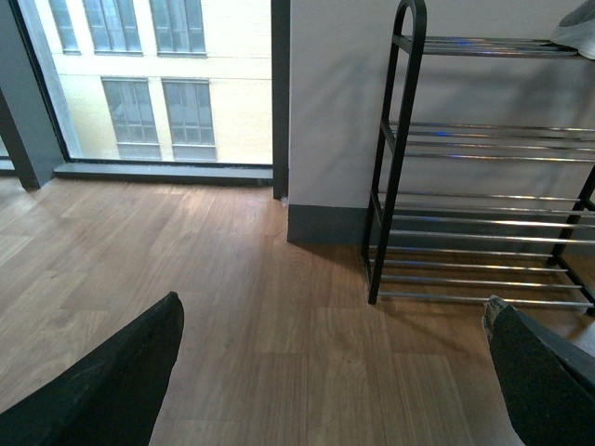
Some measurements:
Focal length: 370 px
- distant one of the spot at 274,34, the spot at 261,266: The spot at 274,34
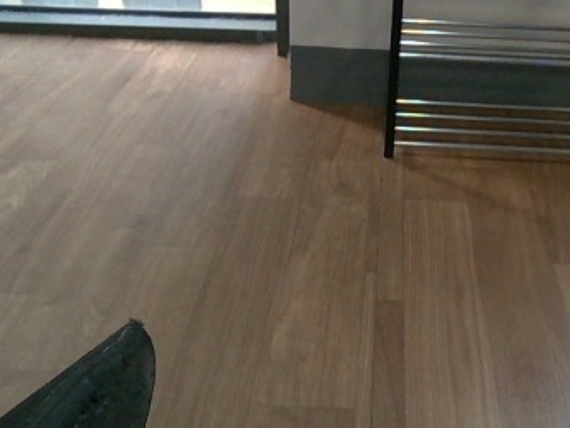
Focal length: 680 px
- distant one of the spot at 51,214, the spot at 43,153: The spot at 43,153
